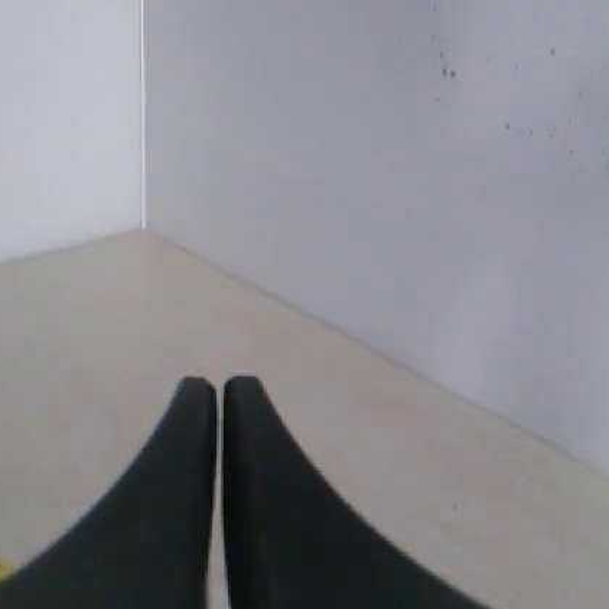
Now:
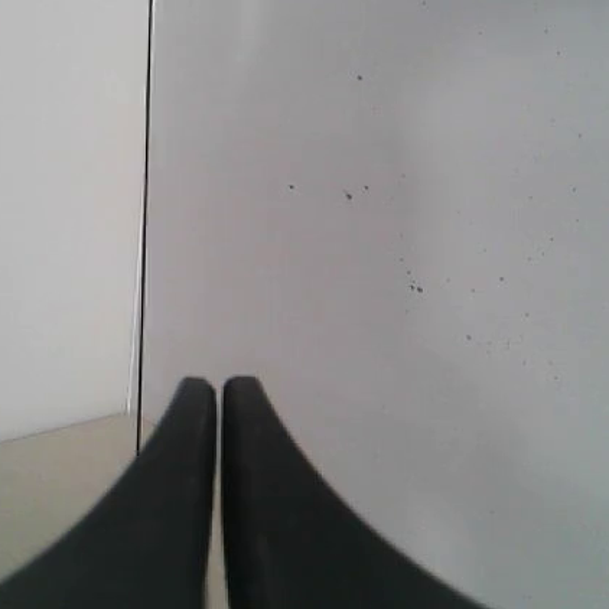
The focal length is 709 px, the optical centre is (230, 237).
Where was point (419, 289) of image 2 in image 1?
[452, 74]
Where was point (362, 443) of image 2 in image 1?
[384, 250]
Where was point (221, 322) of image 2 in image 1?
[231, 129]
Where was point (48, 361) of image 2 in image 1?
[51, 179]
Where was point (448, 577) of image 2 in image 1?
[472, 380]
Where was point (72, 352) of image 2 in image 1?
[77, 169]
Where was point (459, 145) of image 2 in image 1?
out of view
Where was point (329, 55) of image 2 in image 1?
out of view
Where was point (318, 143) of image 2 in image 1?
out of view
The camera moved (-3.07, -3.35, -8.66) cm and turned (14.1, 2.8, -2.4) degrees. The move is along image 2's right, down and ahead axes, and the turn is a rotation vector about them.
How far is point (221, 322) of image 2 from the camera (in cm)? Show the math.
In image 1: (231, 129)
Lens distortion: small
Without the rotation = (231, 129) rotated by (-14.1, -2.8, 2.4) degrees = (197, 304)
Shift in x = 197 - 221 = -24 px
Pixels from centre = 197 - 230 = -33 px
Depth = (focal length × move right - pixels from centre × move ahead) / shift = (709 × (-3.07) - (-33) × (-8.66)) / (-24) = (-2176.63 - 285.78) / (-24) = -2462.41 / (-24) = 102.6 cm
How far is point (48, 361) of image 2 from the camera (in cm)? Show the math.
In image 1: (51, 179)
Lens distortion: small
Without the rotation = (51, 179) rotated by (-14.1, -2.8, 2.4) degrees = (11, 347)
Shift in x = 11 - 48 = -37 px
Pixels from centre = 11 - 230 = -219 px
Depth = (focal length × move right - pixels from centre × move ahead) / shift = (709 × (-3.07) - (-219) × (-8.66)) / (-37) = (-2176.63 - 1896.54) / (-37) = -4073.17 / (-37) = 110.1 cm
